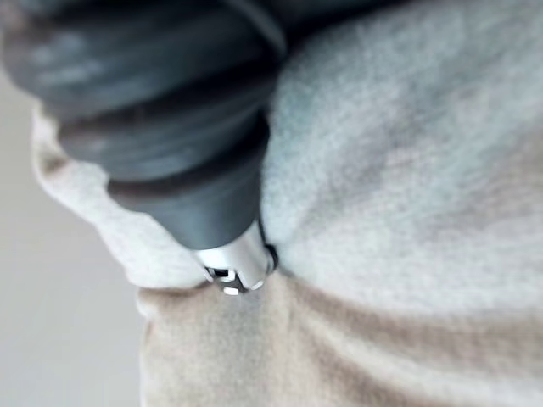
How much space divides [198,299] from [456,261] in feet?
0.299

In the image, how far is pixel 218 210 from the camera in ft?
0.217

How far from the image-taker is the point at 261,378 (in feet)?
0.323

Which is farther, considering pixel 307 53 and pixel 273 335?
pixel 273 335

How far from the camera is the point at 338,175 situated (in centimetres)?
7.2

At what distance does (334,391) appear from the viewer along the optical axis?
0.085 m

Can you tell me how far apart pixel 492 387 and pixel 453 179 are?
0.064m

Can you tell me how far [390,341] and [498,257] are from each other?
1.45 inches

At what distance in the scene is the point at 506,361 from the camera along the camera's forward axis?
64 millimetres

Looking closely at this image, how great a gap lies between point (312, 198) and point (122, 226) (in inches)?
2.68

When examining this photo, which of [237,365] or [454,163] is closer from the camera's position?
[454,163]

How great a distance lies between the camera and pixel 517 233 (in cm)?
6.1

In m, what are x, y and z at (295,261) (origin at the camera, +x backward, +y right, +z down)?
(-0.091, 0.011, 0.017)

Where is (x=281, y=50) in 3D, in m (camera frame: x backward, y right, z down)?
(-0.059, 0.004, -0.037)

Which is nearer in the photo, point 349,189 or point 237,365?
point 349,189

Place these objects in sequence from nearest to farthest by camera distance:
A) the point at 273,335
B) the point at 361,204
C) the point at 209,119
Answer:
the point at 209,119 → the point at 361,204 → the point at 273,335

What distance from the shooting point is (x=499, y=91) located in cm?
5.4

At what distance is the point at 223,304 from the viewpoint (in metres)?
0.104

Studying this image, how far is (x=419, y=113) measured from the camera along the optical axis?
6.8cm

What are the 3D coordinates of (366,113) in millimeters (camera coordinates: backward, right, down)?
(-66, 26, -26)

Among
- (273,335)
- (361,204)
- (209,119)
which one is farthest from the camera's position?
(273,335)

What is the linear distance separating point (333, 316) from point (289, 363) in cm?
2.6
